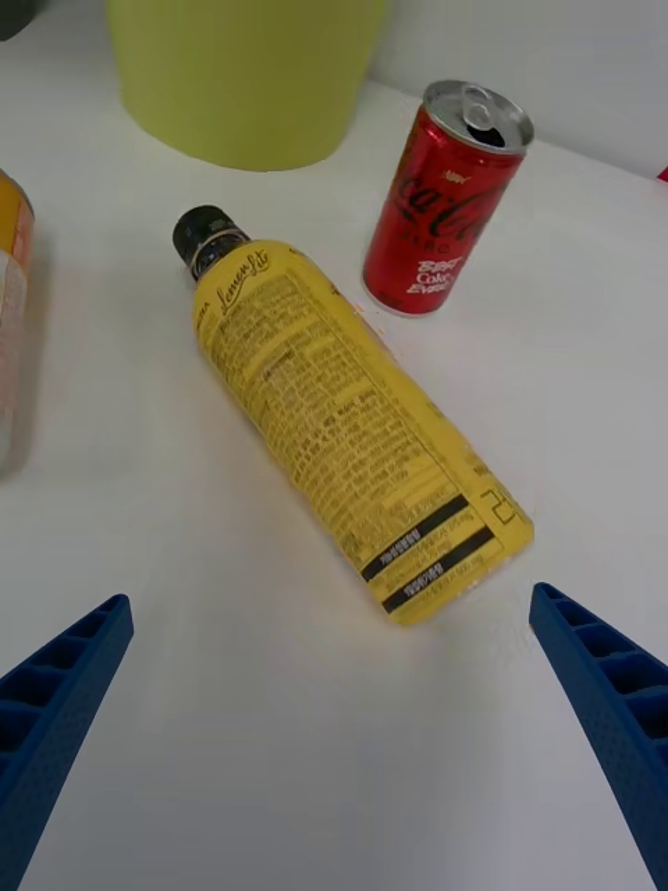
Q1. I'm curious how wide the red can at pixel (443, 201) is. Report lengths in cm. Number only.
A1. 5

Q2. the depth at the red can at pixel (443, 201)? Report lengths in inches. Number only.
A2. 10

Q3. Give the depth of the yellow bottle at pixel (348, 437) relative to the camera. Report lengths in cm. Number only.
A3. 19

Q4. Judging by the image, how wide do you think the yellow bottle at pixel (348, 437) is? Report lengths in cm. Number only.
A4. 6

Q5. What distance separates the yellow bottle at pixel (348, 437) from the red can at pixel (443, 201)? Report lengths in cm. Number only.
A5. 13

